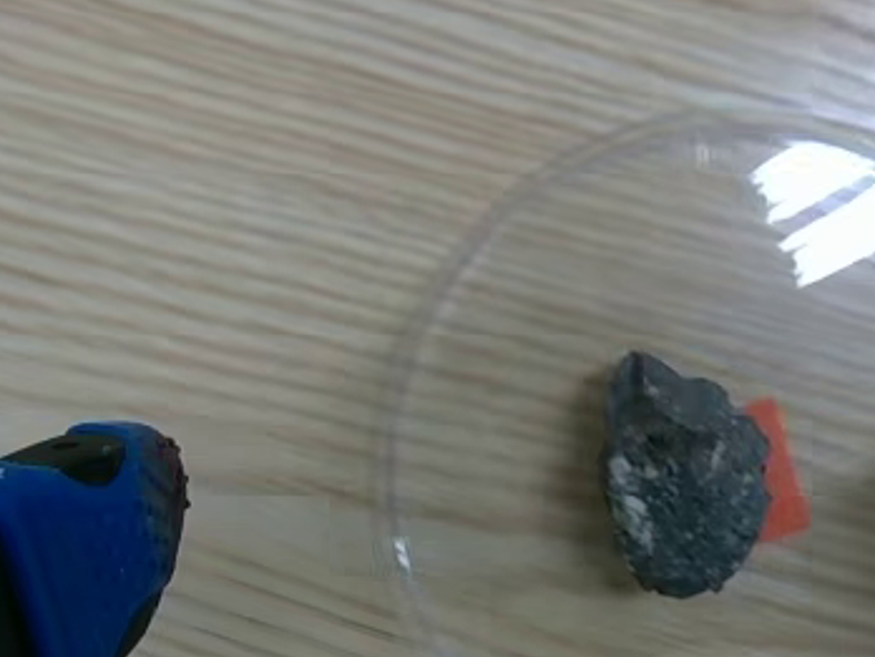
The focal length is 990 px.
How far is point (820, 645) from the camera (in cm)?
14.1
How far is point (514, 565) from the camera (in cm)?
14.2
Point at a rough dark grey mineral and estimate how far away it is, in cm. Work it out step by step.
Location: (685, 477)
Opposite edges: (685, 378), (685, 597)
Span in pixels = 597 - 378 = 219 px
Actual span ≈ 2.8 cm
Depth = focal length × actual span / span in pixels = 990 × 2.8 / 219 = 12.7 cm
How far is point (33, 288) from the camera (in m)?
0.142
